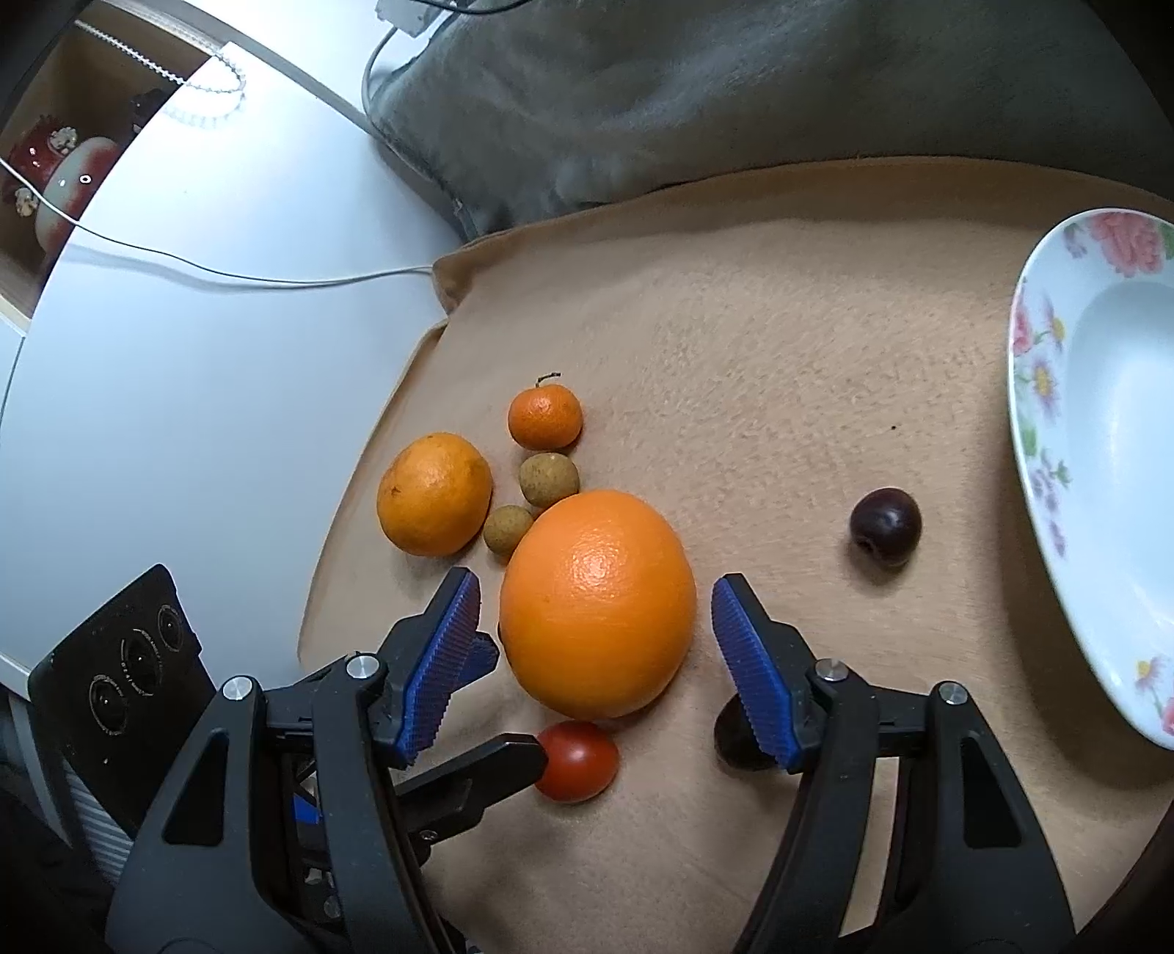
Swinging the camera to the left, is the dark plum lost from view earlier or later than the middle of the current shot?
earlier
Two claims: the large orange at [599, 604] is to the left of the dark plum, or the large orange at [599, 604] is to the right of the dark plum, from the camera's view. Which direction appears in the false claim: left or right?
right
